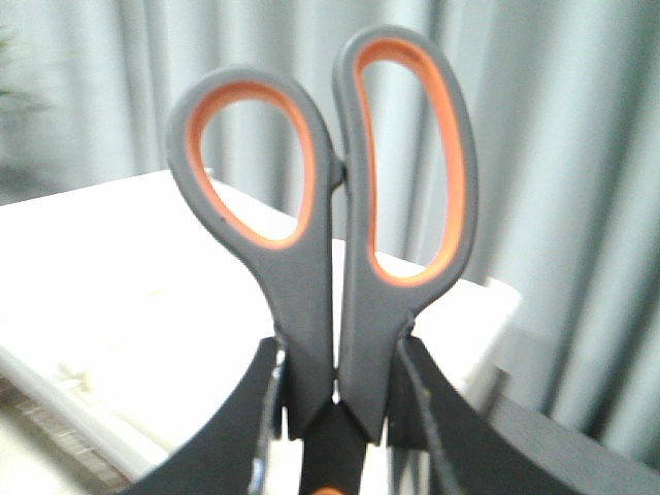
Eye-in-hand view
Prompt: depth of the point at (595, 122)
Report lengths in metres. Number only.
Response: 0.519

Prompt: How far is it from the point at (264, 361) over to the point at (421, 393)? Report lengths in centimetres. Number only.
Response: 3.0

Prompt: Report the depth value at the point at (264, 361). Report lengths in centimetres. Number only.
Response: 9.5

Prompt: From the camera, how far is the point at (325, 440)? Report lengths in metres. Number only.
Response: 0.106

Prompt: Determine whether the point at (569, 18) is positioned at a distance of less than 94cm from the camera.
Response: Yes.

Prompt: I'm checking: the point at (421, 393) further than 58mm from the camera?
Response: Yes.

